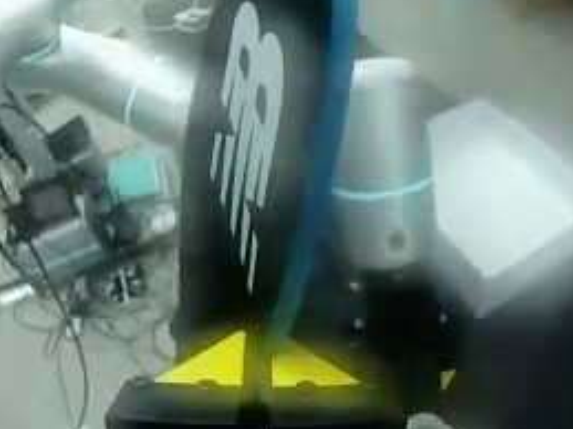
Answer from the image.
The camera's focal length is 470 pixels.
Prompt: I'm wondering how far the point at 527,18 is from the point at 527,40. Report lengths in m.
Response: 0.338 m

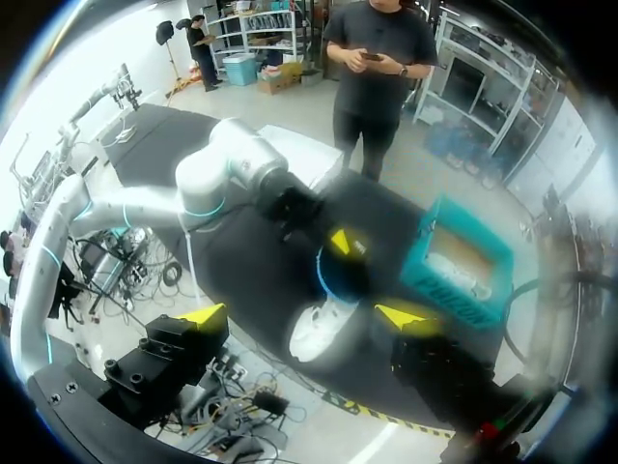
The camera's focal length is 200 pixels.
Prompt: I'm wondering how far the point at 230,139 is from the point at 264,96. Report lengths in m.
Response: 3.045 m

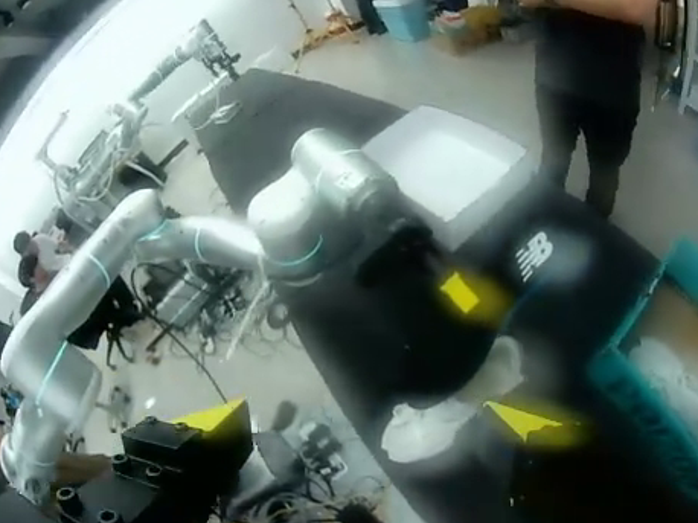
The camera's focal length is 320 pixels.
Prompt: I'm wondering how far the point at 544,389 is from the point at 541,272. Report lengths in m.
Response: 0.305 m

